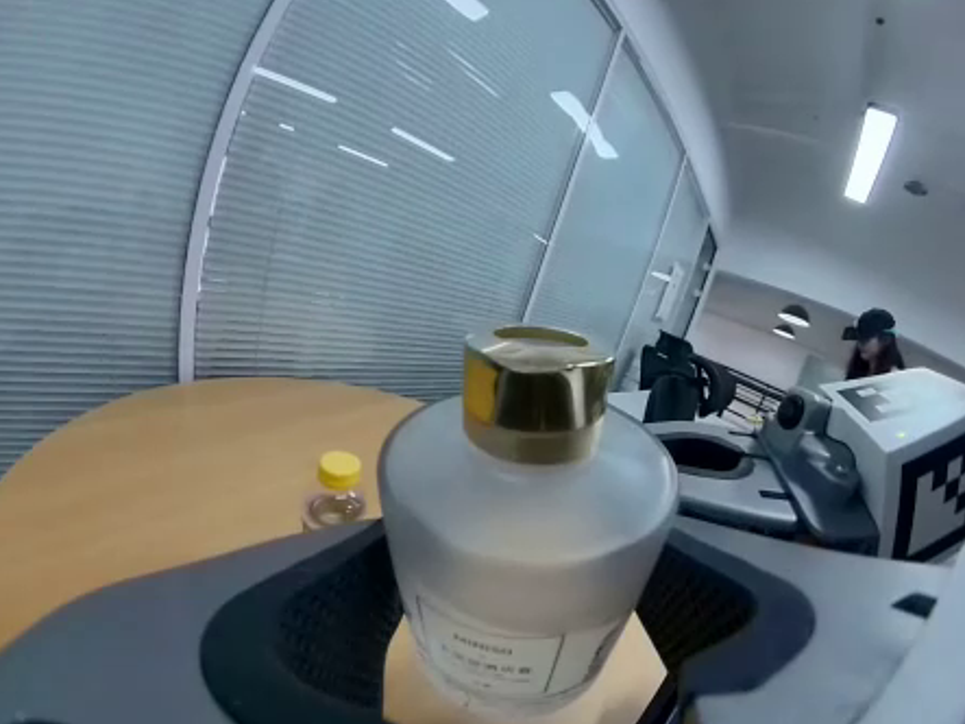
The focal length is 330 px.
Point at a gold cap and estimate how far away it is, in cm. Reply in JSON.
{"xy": [532, 384], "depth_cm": 4.8}
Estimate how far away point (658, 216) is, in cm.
193.8
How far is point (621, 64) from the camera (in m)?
1.147
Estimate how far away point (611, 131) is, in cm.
128.2
